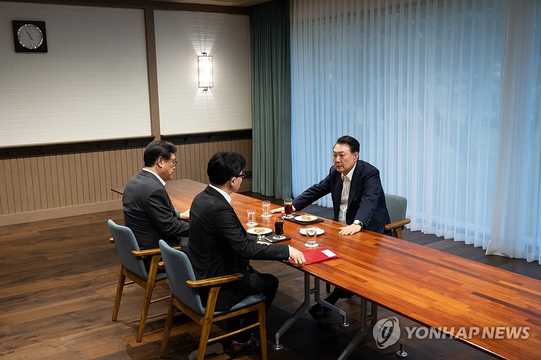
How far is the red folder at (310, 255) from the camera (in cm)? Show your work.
Edge pixels: (287, 261), (335, 251)
True span ≈ 28.0 cm
Span in pixels = √((335 - 287)² + (261 - 251)²) = 49 px
Focal length ≈ 530 px
Depth = focal length × true span / span in pixels = 530 × 28.0 / 49 = 302.9 cm
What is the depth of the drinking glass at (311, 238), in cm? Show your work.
Edge pixels: (311, 226), (311, 247)
True span ≈ 12.7 cm
Span in pixels = 247 - 226 = 21 px
Depth = focal length × true span / span in pixels = 530 × 12.7 / 21 = 320.5 cm
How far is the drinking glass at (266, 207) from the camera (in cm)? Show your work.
Edge pixels: (266, 200), (266, 217)
True span ≈ 12.9 cm
Span in pixels = 217 - 200 = 17 px
Depth = focal length × true span / span in pixels = 530 × 12.9 / 17 = 402.2 cm
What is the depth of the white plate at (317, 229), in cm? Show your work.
Edge pixels: (299, 231), (324, 231)
True span ≈ 17.4 cm
Span in pixels = 324 - 299 = 25 px
Depth = focal length × true span / span in pixels = 530 × 17.4 / 25 = 368.9 cm
